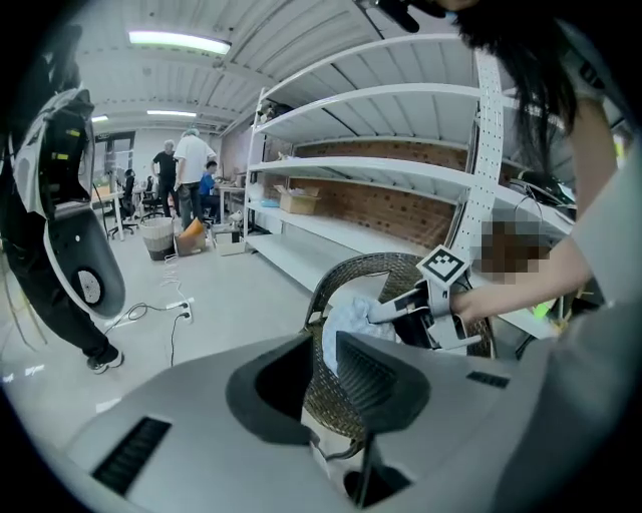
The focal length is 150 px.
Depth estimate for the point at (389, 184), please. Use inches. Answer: Roughly 43.3 inches from the viewpoint.
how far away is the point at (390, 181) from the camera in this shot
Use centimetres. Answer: I'd say 96.8 centimetres.
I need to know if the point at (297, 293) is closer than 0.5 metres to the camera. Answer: No.
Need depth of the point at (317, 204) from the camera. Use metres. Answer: 1.757 metres or so.
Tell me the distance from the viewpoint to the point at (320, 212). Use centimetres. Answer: Its depth is about 165.2 centimetres.
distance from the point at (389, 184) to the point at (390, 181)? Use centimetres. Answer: That's roughly 15.2 centimetres.
